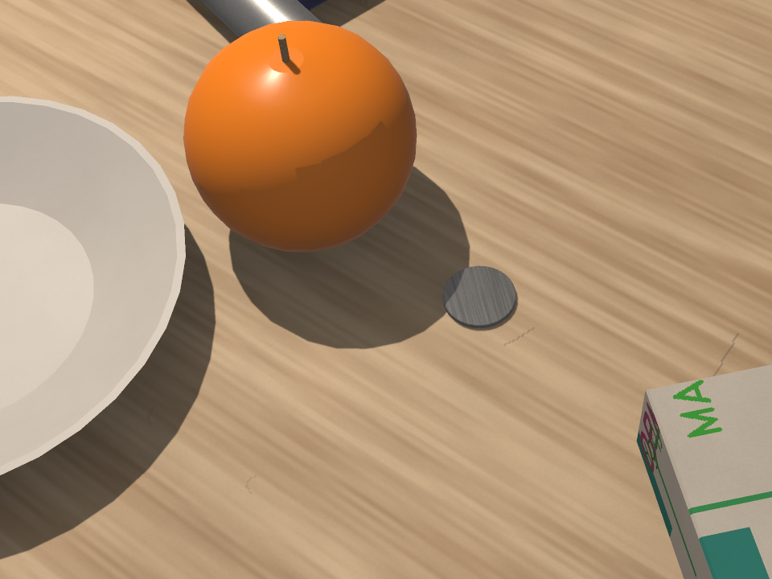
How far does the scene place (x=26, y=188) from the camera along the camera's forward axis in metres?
0.48

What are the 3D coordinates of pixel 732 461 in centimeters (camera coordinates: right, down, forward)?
(9.9, 4.9, 36.5)

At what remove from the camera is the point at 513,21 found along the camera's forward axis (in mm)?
523

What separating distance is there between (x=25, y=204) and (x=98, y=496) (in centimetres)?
12.7

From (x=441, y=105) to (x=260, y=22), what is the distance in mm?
78

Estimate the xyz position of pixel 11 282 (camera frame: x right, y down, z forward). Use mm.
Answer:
(-134, -2, 460)

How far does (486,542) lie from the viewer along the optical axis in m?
0.39

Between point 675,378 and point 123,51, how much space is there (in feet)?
0.87

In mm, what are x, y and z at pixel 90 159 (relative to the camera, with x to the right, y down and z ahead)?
(-109, -48, 475)

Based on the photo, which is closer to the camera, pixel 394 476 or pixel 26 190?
pixel 394 476

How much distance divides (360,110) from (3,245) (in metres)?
0.15

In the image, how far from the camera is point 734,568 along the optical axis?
1.139ft

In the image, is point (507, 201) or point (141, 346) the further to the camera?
point (507, 201)

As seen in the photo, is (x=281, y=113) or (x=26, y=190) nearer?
(x=281, y=113)

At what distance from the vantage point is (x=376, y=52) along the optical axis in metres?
0.43

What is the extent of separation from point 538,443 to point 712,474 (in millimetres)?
65

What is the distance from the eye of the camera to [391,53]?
1.699 feet

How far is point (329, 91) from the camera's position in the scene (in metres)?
0.41

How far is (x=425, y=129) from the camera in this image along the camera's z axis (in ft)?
1.62

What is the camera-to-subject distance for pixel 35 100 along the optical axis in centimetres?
48.5

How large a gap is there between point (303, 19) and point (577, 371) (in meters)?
0.18
